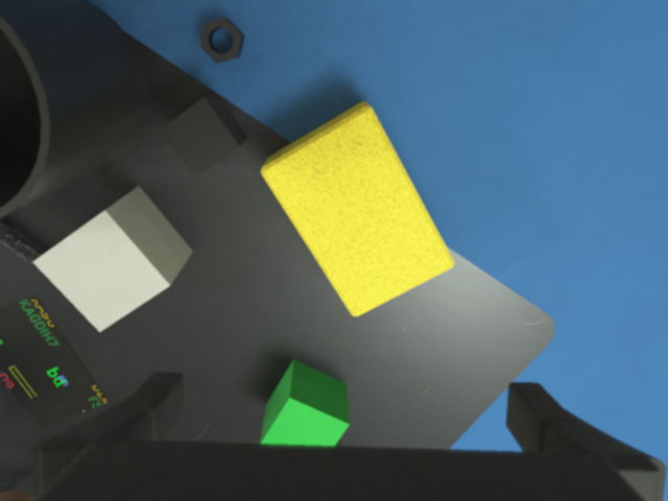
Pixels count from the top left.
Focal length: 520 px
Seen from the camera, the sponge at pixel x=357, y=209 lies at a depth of 26.8 cm.
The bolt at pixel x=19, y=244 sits 29.7 cm from the camera.
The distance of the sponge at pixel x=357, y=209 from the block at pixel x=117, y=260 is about 12.4 cm.
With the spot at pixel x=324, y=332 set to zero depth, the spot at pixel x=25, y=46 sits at -16.0 cm.
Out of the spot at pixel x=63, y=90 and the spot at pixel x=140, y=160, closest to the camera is the spot at pixel x=63, y=90.
